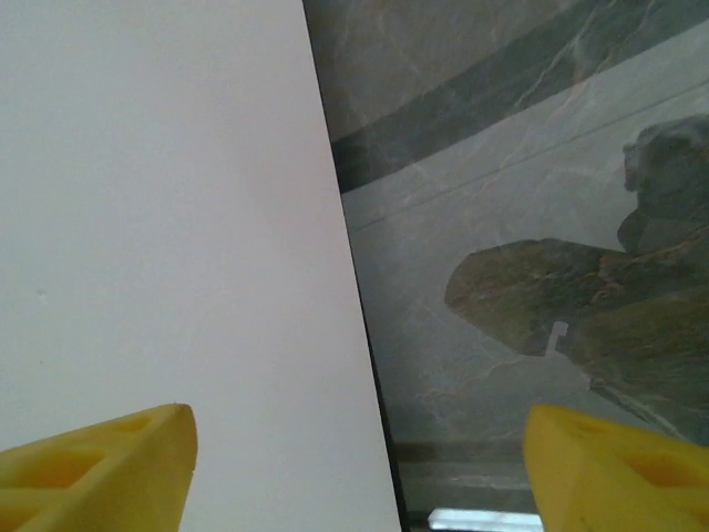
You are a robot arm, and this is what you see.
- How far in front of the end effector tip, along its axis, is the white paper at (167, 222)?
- Roughly 12.1 centimeters
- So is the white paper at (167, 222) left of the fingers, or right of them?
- Left
